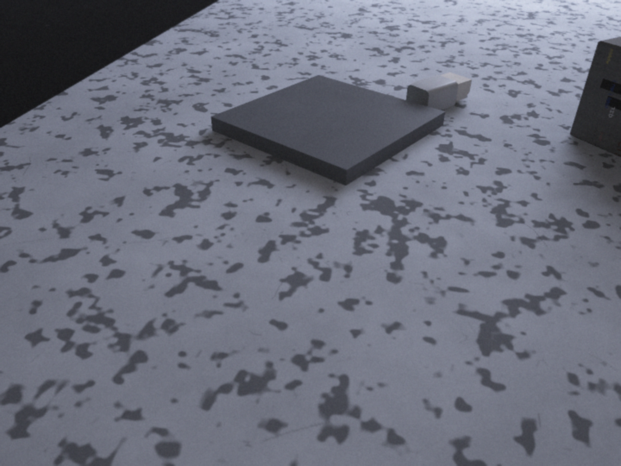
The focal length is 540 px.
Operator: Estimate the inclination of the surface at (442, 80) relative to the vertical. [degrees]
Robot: 84
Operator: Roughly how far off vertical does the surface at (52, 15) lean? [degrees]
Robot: 0
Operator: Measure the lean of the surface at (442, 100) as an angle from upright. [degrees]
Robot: 0
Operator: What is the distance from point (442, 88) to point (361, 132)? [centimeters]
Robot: 7.9
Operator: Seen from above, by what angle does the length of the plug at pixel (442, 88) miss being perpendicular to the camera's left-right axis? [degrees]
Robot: 51
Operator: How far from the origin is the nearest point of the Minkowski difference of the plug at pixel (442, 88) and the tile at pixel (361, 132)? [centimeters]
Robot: 0.5
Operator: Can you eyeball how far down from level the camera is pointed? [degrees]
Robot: 35
